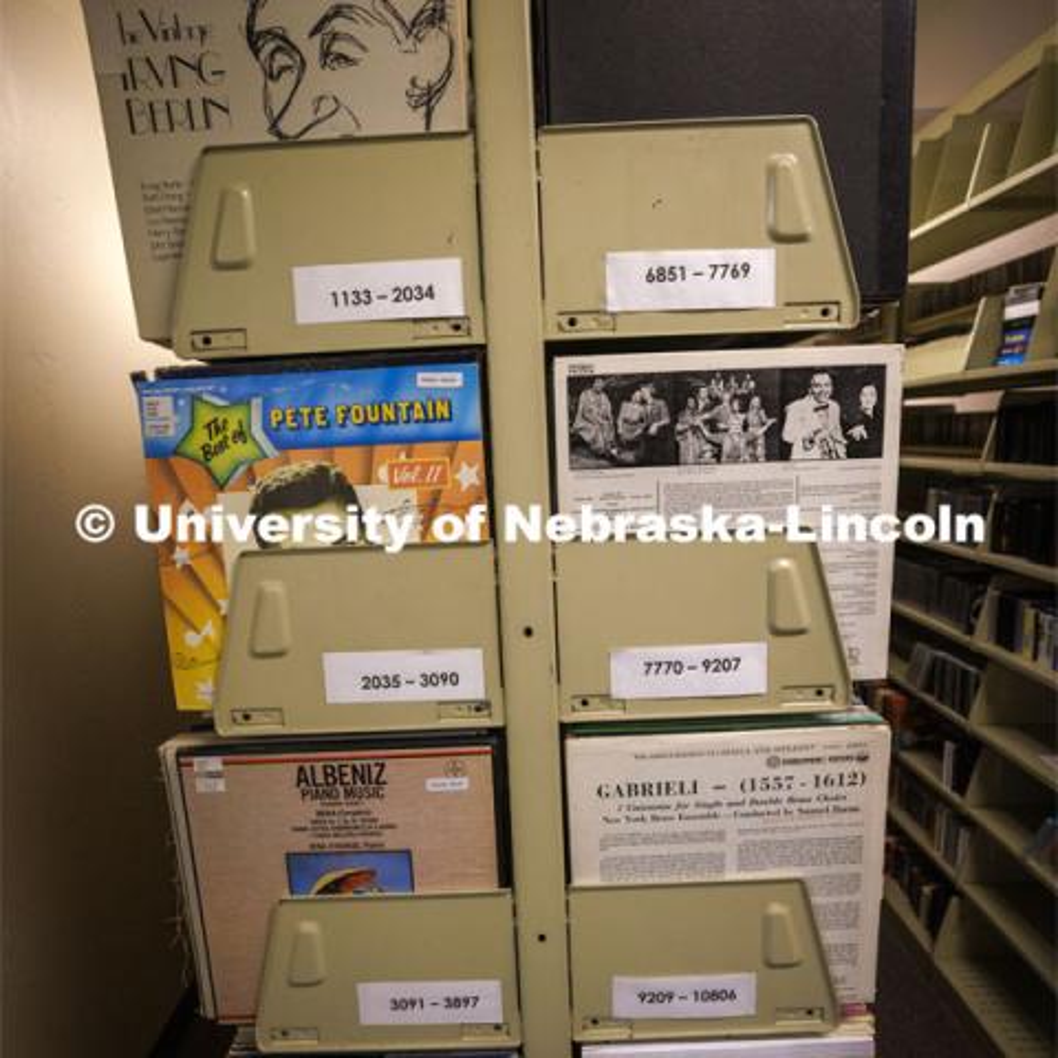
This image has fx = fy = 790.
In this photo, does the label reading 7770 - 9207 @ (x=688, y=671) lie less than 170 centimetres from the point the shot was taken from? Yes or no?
Yes.

